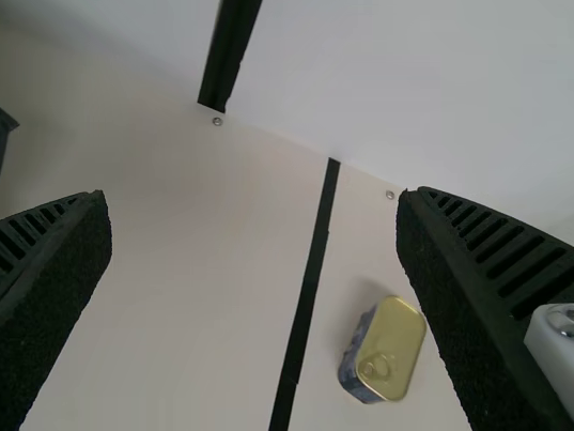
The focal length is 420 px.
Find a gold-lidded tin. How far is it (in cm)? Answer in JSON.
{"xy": [379, 358], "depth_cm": 40.0}
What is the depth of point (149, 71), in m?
0.540
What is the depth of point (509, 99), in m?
0.457
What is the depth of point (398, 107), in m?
0.498
